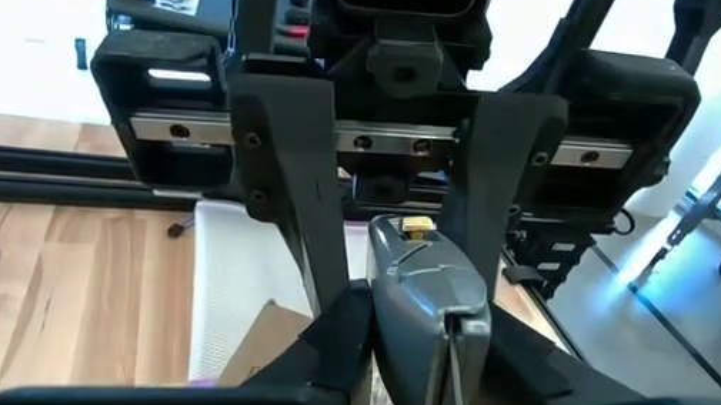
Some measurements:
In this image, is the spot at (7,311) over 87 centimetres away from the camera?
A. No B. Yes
A. No
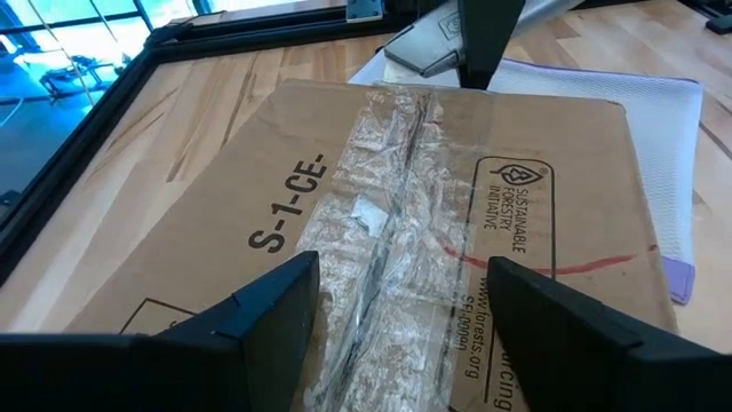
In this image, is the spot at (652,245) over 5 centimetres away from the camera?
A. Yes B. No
A. Yes
